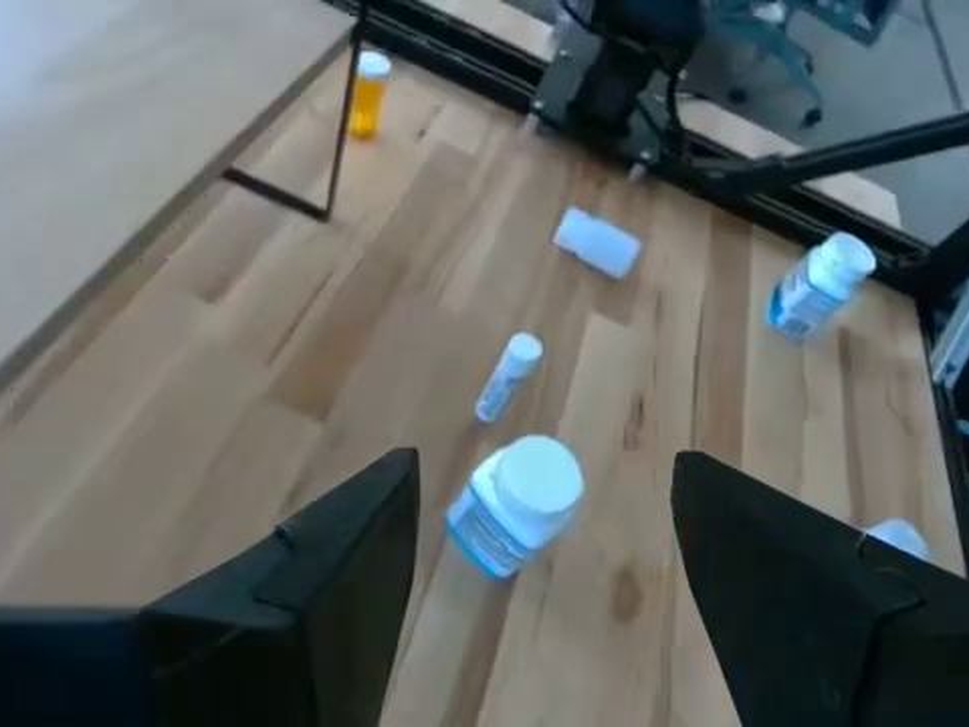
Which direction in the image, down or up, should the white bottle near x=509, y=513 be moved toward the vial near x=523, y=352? Up.
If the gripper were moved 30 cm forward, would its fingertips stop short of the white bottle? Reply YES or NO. NO.
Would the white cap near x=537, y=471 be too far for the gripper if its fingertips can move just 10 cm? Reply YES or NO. YES.
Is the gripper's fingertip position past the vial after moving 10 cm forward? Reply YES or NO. NO.
